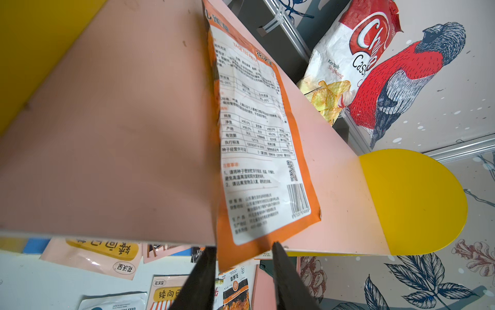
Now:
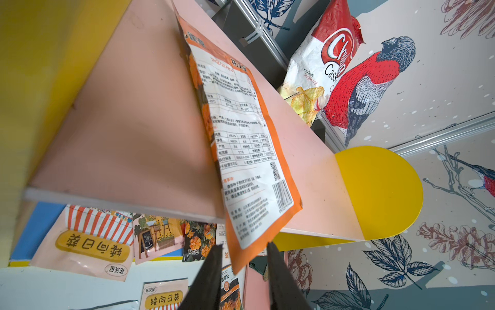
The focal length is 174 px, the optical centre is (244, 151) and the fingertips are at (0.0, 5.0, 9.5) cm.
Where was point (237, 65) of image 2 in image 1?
[262, 57]
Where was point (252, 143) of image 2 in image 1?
[267, 135]
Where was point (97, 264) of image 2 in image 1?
[105, 261]
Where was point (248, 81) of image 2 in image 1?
[272, 74]
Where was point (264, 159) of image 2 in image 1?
[280, 155]
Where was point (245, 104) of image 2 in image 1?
[266, 95]
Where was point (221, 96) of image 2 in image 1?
[239, 81]
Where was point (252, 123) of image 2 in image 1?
[270, 115]
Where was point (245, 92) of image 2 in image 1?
[267, 84]
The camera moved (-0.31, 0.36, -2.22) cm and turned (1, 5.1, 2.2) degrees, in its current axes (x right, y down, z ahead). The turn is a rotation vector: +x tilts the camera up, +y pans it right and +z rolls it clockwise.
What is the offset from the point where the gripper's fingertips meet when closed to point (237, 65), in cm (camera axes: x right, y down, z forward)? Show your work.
Same point in image 1: (262, 57)
Lens distortion: small
Corrected for the turn = (262, 57) rotated by (-1, -5.1, -2.2) degrees = (243, 61)
Parallax in x = 243 - 237 = 6 px, too small to triangulate
Depth by eye ~ 17.4 cm
Right of the camera ~ -0.7 cm
Down from the camera ~ -8.1 cm
Offset = (right, down, depth) - fingertips = (-0.7, -8.1, 17.4) - (0.0, 5.0, 9.5) = (-0.7, -13.1, 7.9) cm
Would closing now pinch that exact spot? no
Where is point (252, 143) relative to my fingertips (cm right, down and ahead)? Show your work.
Same point in image 1: (267, 135)
Lens distortion: small
Corrected for the turn = (267, 135) rotated by (-1, -5.1, -2.2) degrees = (251, 138)
Parallax in y = 138 - 143 = -5 px, too small to triangulate
Depth by eye ~ 14.4 cm
Right of the camera = (x - centre x) * depth / focal length = (252 - 244) * 14.4 / 174 = 0.7 cm
Down from the camera = (y - centre y) * depth / focal length = (143 - 151) * 14.4 / 174 = -0.7 cm
Offset = (right, down, depth) - fingertips = (0.7, -0.7, 14.4) - (0.0, 5.0, 9.5) = (0.7, -5.7, 4.9) cm
Would closing now pinch that exact spot? no
